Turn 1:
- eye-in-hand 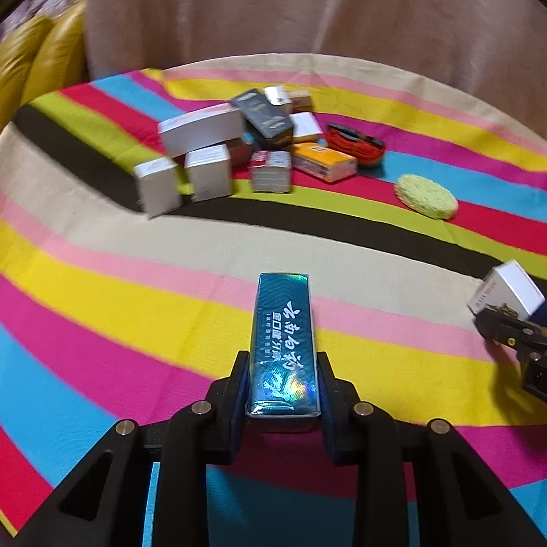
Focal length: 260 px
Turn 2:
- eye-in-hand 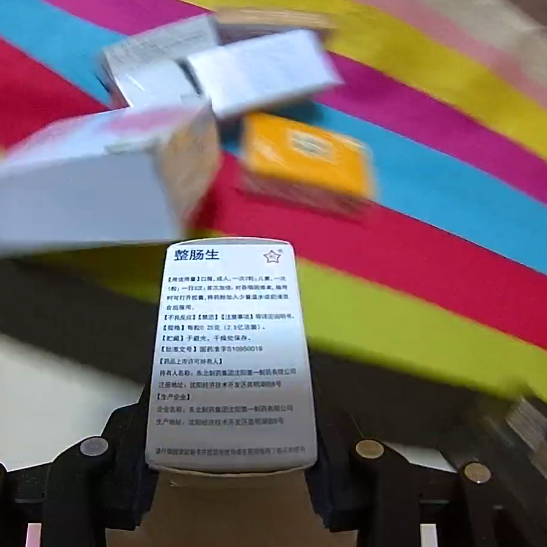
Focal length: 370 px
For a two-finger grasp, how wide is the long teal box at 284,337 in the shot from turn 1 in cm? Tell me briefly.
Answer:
Something like 2.7 cm.
